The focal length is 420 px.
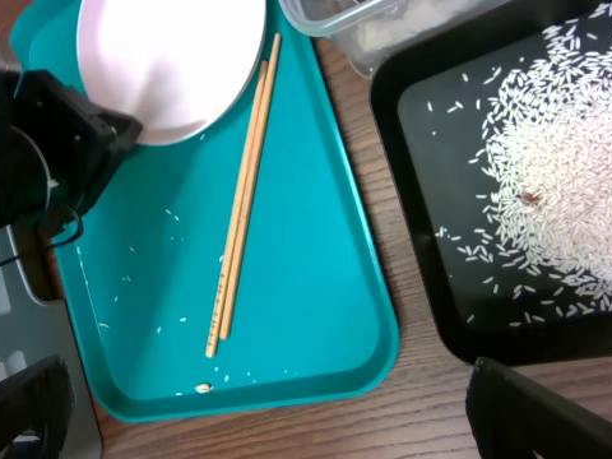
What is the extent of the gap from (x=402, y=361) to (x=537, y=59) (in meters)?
0.21

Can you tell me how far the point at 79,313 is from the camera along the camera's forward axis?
1.269 ft

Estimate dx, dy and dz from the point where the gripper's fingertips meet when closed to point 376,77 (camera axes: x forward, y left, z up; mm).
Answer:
(154, -50, 124)

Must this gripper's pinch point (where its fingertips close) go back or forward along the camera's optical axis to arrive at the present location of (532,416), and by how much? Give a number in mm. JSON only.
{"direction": "back", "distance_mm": 18}

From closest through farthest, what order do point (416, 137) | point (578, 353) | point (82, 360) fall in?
point (578, 353) → point (416, 137) → point (82, 360)

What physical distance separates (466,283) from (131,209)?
0.28m

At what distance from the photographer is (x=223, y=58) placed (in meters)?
0.32

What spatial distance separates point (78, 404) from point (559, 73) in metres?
0.48

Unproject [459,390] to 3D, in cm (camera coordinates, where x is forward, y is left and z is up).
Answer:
(28.3, -10.1, -10.7)

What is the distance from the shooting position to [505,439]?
86 millimetres

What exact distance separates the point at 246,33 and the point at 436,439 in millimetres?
322

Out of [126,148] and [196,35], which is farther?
[196,35]

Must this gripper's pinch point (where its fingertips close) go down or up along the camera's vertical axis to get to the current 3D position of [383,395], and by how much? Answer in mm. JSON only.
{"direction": "down", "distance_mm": 85}

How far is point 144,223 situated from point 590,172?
0.33 meters

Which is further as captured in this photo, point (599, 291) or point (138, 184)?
point (138, 184)

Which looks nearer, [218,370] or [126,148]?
[126,148]

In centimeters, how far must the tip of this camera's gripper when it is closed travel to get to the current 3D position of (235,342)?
25.5

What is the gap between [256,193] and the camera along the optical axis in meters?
0.32

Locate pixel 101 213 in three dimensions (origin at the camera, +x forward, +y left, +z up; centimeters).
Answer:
(37.8, 19.6, 1.5)

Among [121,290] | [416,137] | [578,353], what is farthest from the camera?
[121,290]

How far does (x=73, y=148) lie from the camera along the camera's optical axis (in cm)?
24.7

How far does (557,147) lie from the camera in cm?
25.2

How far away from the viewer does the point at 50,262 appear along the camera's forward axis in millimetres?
411

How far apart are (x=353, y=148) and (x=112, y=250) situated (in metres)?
0.24

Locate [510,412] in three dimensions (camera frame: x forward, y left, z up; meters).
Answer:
(0.082, -0.039, -0.035)

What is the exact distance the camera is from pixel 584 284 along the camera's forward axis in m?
0.25

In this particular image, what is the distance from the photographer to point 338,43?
0.23 m
